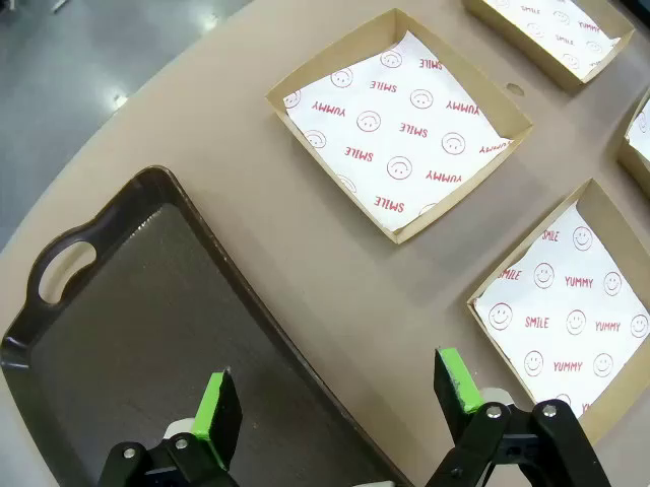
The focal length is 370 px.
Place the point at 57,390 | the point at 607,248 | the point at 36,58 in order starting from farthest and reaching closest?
the point at 36,58
the point at 57,390
the point at 607,248

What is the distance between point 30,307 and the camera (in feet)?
0.878

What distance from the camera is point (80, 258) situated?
10.89 inches

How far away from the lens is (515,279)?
22.8cm

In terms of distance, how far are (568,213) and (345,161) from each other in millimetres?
171

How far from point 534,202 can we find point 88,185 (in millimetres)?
374

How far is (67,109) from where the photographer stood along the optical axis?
1.011 metres

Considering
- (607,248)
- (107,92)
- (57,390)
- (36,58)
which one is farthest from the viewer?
(36,58)

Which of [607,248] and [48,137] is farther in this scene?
[48,137]

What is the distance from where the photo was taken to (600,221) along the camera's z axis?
0.222 m

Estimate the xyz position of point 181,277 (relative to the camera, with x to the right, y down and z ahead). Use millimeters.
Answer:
(-106, 22, 258)

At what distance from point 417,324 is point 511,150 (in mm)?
135

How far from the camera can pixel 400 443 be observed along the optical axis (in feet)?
0.726

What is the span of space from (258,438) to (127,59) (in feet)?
4.129

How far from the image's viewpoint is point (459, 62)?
0.234 metres

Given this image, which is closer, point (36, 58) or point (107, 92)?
point (107, 92)

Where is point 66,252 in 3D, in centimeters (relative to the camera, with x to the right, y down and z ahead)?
(-23.7, 0.4, 27.9)

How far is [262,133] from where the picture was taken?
27.0 centimetres

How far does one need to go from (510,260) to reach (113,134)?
0.347 metres

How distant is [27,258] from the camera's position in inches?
11.36

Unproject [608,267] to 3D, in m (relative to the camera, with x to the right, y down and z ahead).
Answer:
(0.214, 0.014, 0.219)

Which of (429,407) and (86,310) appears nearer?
(429,407)

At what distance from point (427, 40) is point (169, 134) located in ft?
0.735
